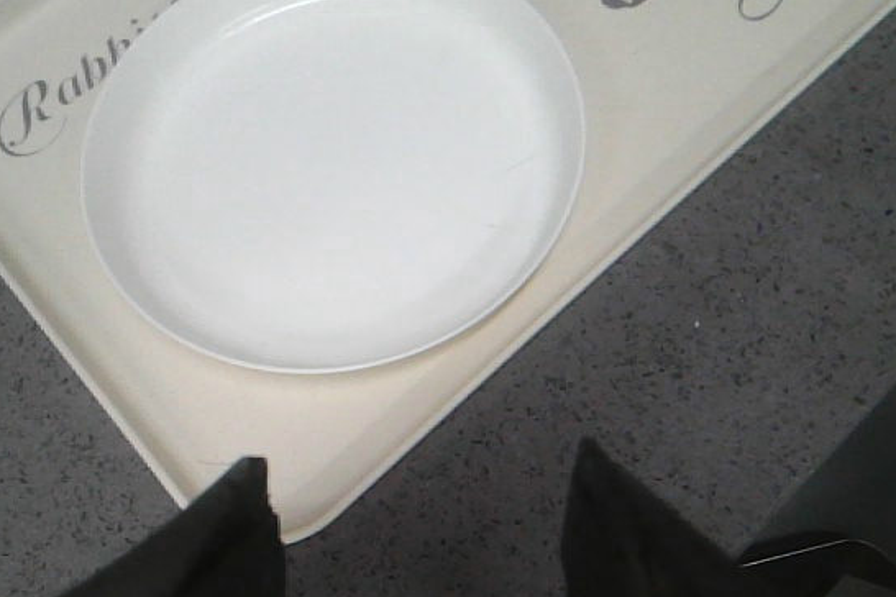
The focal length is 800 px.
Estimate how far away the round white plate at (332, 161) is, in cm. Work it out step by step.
Physical span ≈ 18.3 cm
Edge pixels: (82, 173), (580, 173)
Span in the image = 580 - 82 = 498 px
Depth = focal length * physical span / span in the image = 800 * 18.3 / 498 = 29.4 cm
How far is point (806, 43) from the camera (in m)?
0.32
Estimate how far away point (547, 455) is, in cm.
26.6
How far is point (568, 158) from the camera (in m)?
0.29
